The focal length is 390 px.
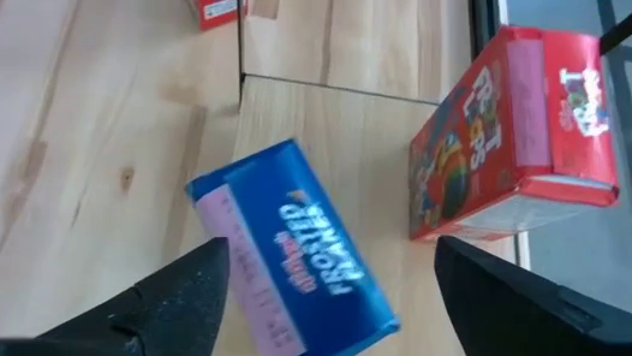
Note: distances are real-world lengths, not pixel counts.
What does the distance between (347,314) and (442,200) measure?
0.116 meters

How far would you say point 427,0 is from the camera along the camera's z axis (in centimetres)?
38.4

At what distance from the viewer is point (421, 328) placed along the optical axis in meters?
0.236

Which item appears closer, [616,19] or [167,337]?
[167,337]

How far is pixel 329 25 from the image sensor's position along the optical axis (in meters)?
0.357

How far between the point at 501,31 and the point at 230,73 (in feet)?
0.716

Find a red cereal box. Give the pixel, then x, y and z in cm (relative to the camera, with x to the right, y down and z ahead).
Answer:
(518, 134), at (7.6, -1.6, 14.9)

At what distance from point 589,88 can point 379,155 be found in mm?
135

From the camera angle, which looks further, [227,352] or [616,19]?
[616,19]

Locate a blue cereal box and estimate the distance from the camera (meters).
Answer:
(290,266), 0.112 meters

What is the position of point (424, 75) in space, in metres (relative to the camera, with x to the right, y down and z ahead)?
(0.097, -0.092, 0.354)

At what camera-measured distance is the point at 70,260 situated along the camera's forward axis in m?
0.257

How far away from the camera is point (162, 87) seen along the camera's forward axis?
311 mm

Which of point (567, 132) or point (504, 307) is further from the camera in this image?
point (567, 132)

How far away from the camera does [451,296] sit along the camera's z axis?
0.097 metres

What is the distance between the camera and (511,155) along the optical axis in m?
0.149

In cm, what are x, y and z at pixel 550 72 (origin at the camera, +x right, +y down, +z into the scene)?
(9.1, -4.1, 15.4)

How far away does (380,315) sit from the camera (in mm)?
112

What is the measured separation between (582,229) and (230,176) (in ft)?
4.786
